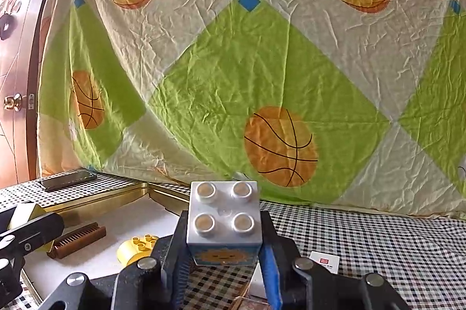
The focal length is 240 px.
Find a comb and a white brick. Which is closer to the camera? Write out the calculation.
Comb: pixel (79, 238), depth ≈ 26.6 cm
White brick: pixel (224, 222), depth ≈ 9.8 cm
Comparison: 9.8 < 26.6
Closer to the camera: white brick
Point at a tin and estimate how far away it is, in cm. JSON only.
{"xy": [157, 191], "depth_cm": 43.4}
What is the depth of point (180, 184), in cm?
57.9
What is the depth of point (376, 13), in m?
0.375
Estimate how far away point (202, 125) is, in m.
0.509
